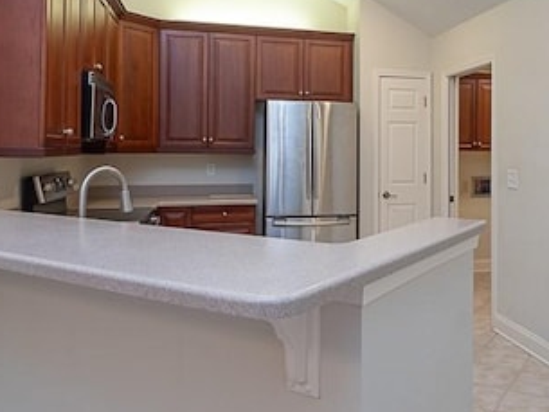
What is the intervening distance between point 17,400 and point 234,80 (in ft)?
11.3

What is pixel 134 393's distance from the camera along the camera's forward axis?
5.29 feet

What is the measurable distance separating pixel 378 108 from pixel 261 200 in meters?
1.28

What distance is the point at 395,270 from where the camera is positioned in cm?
112

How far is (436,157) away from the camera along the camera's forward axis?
4663 millimetres

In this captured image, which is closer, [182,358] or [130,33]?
[182,358]

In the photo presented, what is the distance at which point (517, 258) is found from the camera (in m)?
3.49

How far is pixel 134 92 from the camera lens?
4647mm

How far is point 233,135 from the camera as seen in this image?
5.02 metres

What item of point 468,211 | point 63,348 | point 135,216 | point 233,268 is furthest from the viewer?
point 468,211

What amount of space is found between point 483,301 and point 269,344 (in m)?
3.74

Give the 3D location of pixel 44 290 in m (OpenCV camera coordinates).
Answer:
(-0.68, 0.25, 1.88)

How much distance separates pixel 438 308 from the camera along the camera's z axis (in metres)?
1.46

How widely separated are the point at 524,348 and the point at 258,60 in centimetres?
324

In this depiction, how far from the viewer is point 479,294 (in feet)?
15.6

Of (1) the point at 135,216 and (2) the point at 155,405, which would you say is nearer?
(2) the point at 155,405

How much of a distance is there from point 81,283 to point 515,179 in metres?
3.07

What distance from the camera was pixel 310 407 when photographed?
1.21m

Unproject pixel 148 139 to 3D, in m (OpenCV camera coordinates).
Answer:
(-1.03, -0.59, 4.89)

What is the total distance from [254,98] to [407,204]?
1.68 metres

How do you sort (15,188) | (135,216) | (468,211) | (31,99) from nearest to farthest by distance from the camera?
1. (31,99)
2. (15,188)
3. (135,216)
4. (468,211)

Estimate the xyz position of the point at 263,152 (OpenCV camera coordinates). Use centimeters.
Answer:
(-7, -46, 458)

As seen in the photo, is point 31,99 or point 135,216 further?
point 135,216
